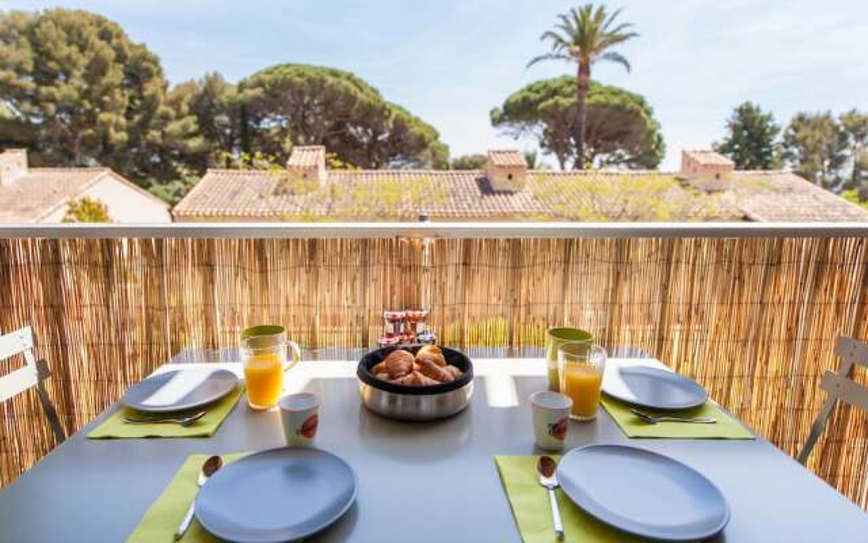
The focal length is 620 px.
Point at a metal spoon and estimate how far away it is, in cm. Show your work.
Location: (669, 418)
Edge pixels: (629, 410), (716, 421)
Span in the image = sqrt((716 - 629)^2 + (421 - 410)^2) = 88 px
Physical span: about 17.3 cm
Distance = focal length * physical span / span in the image = 620 * 17.3 / 88 = 121.9 cm
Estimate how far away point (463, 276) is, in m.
1.826
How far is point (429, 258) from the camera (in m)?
1.808
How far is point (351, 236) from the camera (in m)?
1.764
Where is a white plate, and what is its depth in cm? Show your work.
Location: (181, 390)
Edge pixels: (121, 401), (238, 379)
Span in the image = sqrt((238 - 121)^2 + (401 - 379)^2) = 119 px
Physical span: about 25.1 cm
Distance = focal length * physical span / span in the image = 620 * 25.1 / 119 = 130.8 cm
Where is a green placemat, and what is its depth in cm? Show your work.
Location: (168, 429)
Edge pixels: (87, 435), (231, 410)
Span in the image = sqrt((231 - 87)^2 + (435 - 410)^2) = 146 px
Physical span: about 27.8 cm
Distance = focal length * physical span / span in the image = 620 * 27.8 / 146 = 118.1 cm
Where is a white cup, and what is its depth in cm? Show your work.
Location: (549, 418)
Edge pixels: (548, 391), (552, 450)
Span in the image = sqrt((552 - 548)^2 + (450 - 391)^2) = 59 px
Physical span: about 10.5 cm
Distance = focal length * physical span / span in the image = 620 * 10.5 / 59 = 110.3 cm
